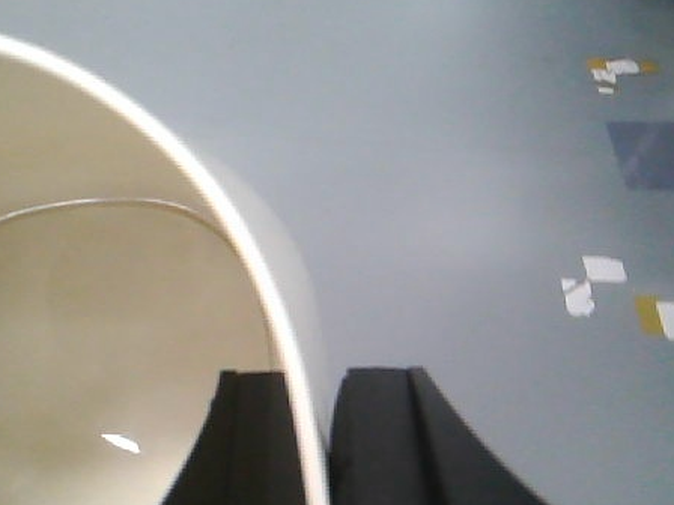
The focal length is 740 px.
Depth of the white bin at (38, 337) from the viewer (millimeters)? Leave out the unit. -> 199
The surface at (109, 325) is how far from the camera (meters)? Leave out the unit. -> 0.200
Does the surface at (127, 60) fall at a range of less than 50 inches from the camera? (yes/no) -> No
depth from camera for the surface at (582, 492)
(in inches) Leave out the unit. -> 43.2
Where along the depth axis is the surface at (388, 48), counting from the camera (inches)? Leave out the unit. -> 65.3
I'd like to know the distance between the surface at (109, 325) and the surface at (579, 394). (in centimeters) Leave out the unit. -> 110.4
